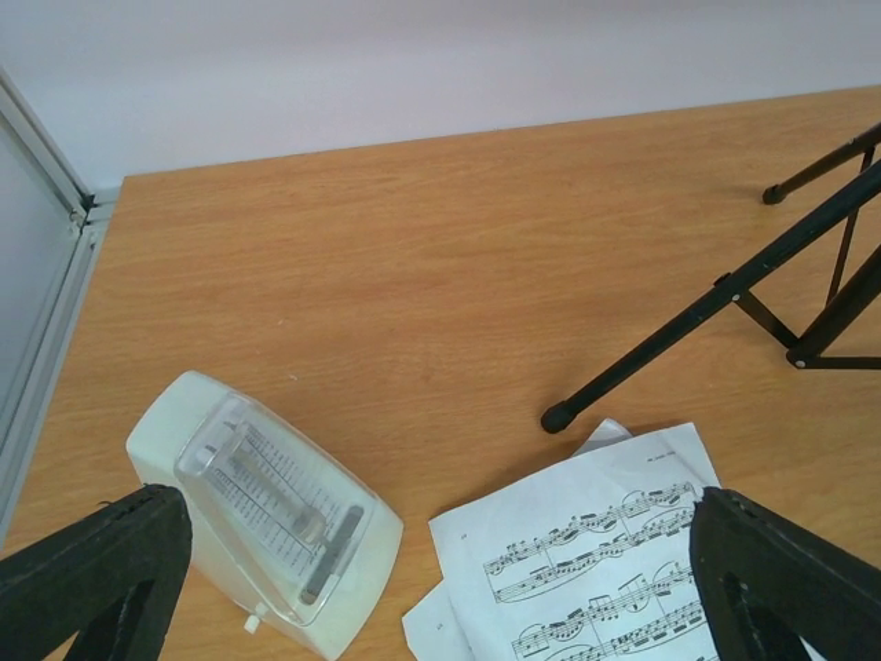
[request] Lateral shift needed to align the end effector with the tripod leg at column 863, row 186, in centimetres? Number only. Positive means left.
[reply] -20.7
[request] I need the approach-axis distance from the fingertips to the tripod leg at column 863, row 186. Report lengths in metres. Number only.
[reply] 0.200
